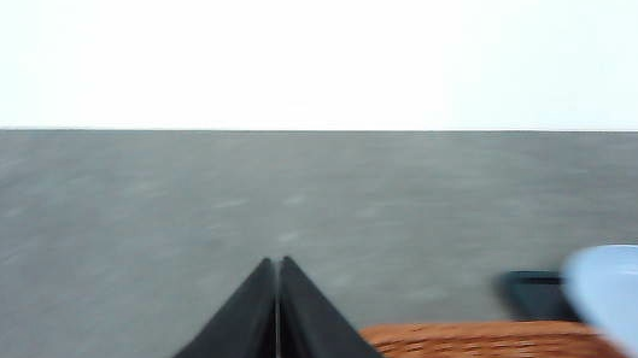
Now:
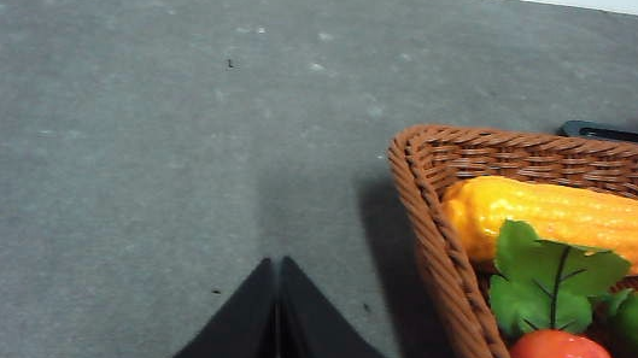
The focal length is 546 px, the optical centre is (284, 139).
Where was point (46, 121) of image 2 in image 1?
[62, 335]
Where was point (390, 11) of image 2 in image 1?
[350, 162]
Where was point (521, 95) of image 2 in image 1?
[465, 242]
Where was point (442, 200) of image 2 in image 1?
out of view
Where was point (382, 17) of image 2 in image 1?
[344, 170]
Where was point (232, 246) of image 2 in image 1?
out of view
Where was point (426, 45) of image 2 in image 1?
[382, 197]
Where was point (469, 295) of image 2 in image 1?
out of view
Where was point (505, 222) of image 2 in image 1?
out of view
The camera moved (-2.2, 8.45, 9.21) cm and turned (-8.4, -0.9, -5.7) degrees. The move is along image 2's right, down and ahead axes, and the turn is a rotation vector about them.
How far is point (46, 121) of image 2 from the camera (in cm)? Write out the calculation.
Same point in image 1: (62, 335)
Lens distortion: small
With the camera's turn undone = (62, 335) rotated by (8.4, 0.9, 5.7) degrees = (66, 227)
Parallax in y = 227 - 121 = 106 px
Pixels from centre = 227 - 139 = 88 px
Depth = (focal length * move down - pixels from centre * move ahead) / parallax = (546 * 8.45 - 88 * 9.21) / 106 = (4613.7 - 810.48) / 106 = 3803.22 / 106 = 35.9 cm
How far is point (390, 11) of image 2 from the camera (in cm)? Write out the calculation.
Same point in image 1: (350, 162)
Lens distortion: small
With the camera's turn undone = (350, 162) rotated by (8.4, 0.9, 5.7) degrees = (360, 89)
Parallax in y = 89 - 11 = 78 px
Pixels from centre = 89 - 139 = -50 px
Depth = (focal length * move down - pixels from centre * move ahead) / parallax = (546 * 8.45 - (-50) * 9.21) / 78 = (4613.7 - (-460.5)) / 78 = 5074.2 / 78 = 65.1 cm
